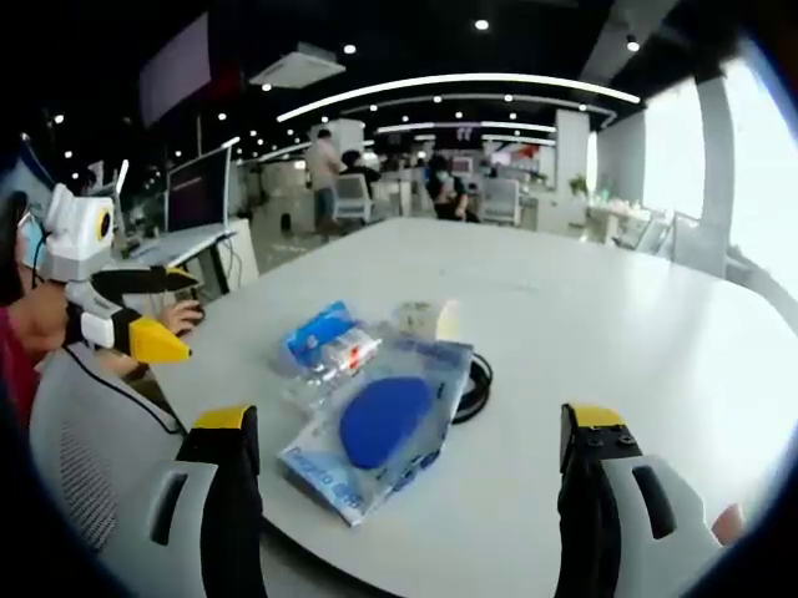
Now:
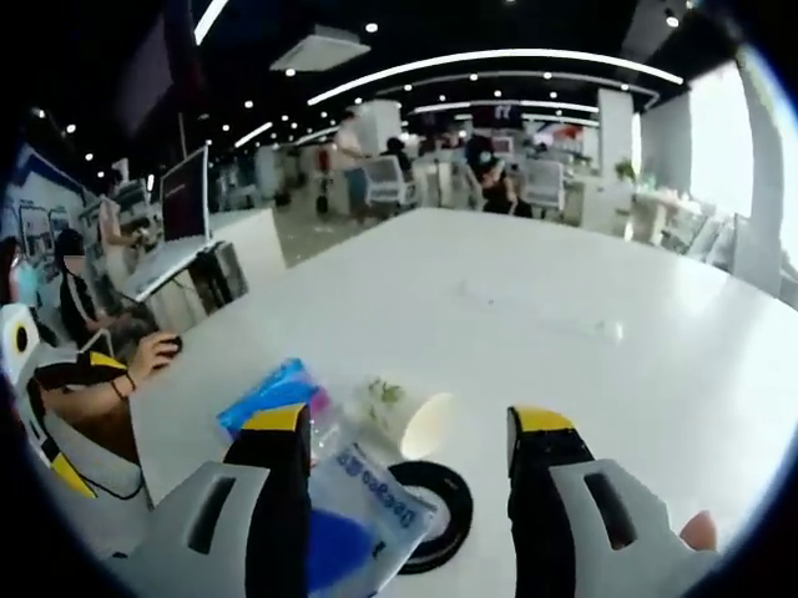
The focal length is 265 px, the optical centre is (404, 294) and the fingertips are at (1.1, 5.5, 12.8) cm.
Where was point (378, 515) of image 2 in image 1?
[434, 368]
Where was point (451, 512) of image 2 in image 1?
[475, 381]
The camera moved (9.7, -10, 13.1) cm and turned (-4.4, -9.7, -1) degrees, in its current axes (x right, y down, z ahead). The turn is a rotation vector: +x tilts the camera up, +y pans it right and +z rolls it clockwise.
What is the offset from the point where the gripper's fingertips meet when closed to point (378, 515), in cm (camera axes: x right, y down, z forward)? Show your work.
Match in image 1: (434, 368)
Lens distortion: too large to triangulate
Depth ~ 14.3 cm
Right of the camera ~ -1.9 cm
Down from the camera ~ 16.2 cm
Offset = (right, down, depth) - fingertips = (-1.9, 16.2, 14.3) - (1.1, 5.5, 12.8) = (-3.0, 10.7, 1.5) cm
Between the fingers? no
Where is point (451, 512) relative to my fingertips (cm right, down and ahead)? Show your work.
Match in image 1: (475, 381)
Lens distortion: too large to triangulate
Depth ~ 16.5 cm
Right of the camera ~ 4.0 cm
Down from the camera ~ 18.5 cm
Offset = (right, down, depth) - fingertips = (4.0, 18.5, 16.5) - (1.1, 5.5, 12.8) = (2.9, 13.0, 3.7) cm
Between the fingers? no
